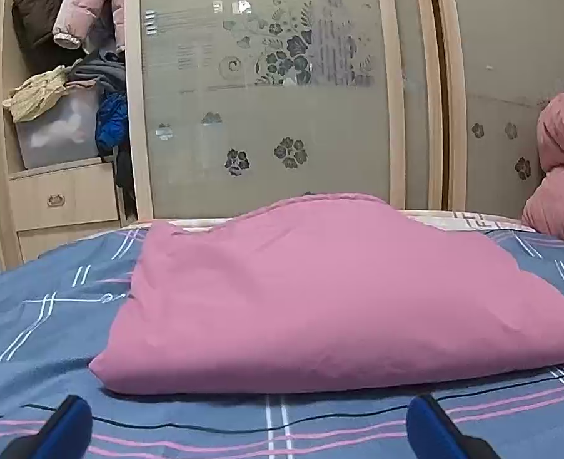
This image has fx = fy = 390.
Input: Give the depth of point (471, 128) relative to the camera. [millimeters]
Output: Looks like 1144 mm.
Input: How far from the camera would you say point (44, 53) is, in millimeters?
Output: It's 1166 mm away.
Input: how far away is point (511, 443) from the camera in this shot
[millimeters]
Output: Its depth is about 234 mm.
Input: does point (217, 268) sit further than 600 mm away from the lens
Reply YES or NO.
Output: NO.
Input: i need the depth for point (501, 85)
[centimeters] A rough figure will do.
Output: Maybe 111 cm.
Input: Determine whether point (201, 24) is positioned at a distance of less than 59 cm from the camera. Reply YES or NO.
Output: NO.
